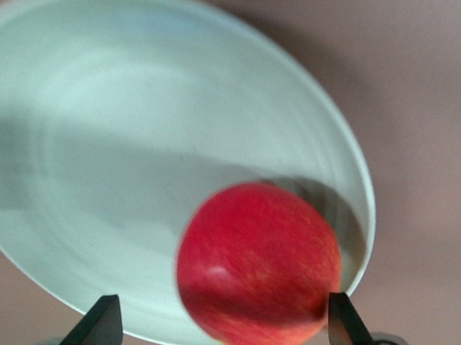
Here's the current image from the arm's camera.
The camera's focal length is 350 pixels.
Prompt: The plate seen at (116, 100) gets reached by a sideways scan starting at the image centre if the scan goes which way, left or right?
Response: Left.

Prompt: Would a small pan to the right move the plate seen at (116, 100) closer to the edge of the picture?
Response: Yes.

